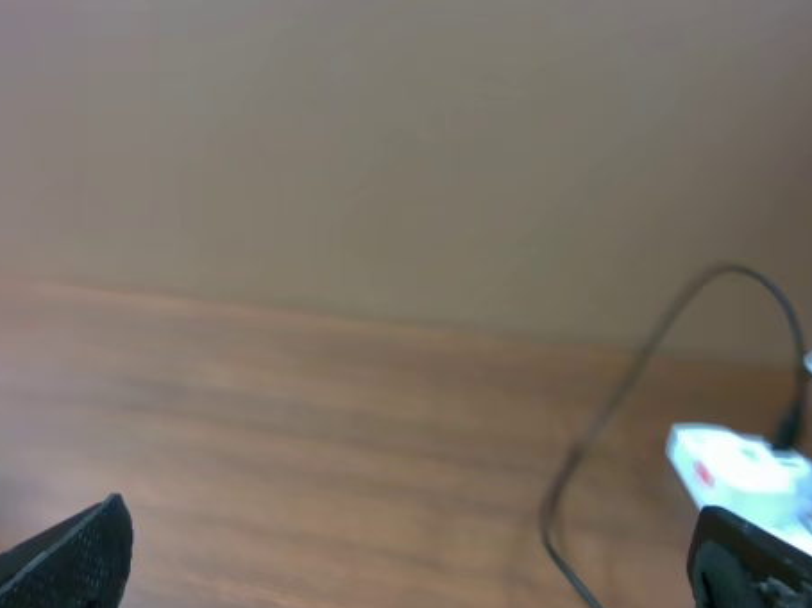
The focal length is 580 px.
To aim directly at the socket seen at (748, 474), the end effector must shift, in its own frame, down.
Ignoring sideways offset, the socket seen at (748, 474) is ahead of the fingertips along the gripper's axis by 19.9 cm.
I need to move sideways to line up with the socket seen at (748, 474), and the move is 19.6 cm right.
